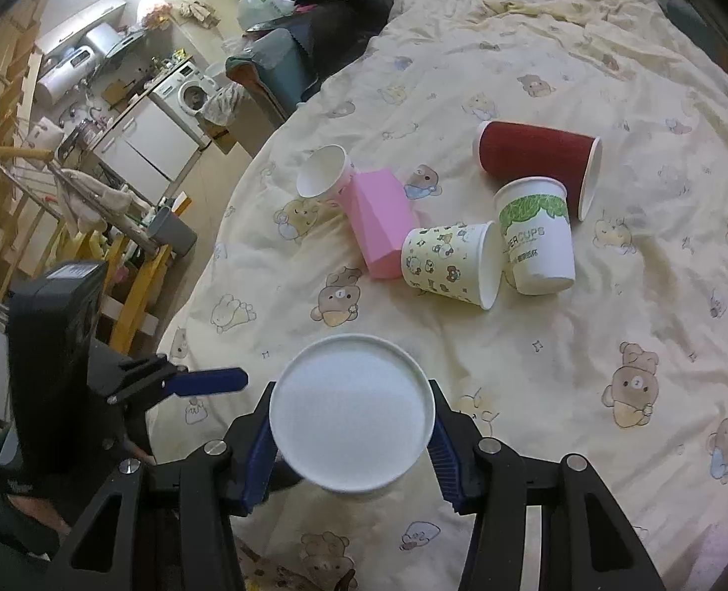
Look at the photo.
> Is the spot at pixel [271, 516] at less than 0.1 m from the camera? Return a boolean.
false
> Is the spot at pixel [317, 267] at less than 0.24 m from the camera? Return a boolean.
false
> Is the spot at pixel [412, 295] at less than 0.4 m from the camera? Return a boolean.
true
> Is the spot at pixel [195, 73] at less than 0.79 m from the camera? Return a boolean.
false
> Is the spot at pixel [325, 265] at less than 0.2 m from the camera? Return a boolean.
false
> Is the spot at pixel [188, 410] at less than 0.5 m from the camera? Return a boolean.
true
